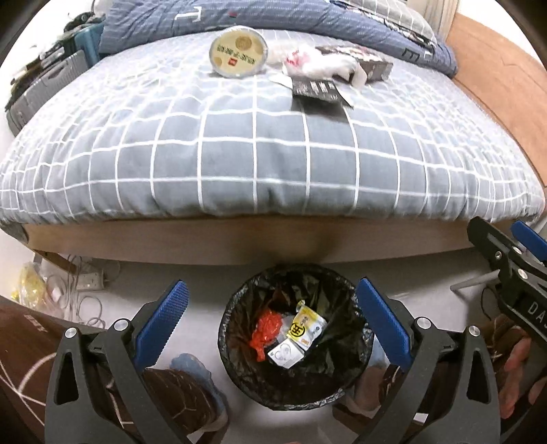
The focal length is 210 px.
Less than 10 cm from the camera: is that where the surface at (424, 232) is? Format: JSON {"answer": false}
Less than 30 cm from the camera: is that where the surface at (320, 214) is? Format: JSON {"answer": true}
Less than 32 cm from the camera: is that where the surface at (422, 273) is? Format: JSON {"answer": false}
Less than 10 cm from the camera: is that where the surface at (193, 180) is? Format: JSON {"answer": false}
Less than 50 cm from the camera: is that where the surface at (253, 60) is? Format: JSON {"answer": true}
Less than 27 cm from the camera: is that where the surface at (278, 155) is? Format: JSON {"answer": true}
